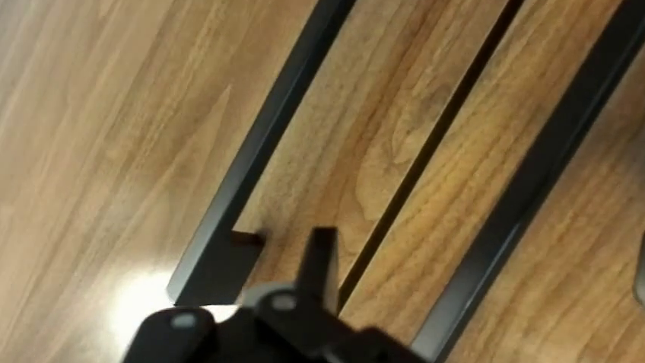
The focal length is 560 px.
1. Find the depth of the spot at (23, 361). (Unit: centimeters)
The camera is 37.0 centimeters from the spot at (23, 361).
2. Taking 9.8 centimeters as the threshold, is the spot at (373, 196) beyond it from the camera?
Yes
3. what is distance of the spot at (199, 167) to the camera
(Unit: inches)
11.7 inches or so.
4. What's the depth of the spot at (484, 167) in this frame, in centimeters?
The spot at (484, 167) sits about 20.3 centimeters away.
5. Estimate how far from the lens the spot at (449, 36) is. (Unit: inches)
It's 8.6 inches away.
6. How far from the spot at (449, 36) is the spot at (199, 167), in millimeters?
Best guess: 147 millimeters.
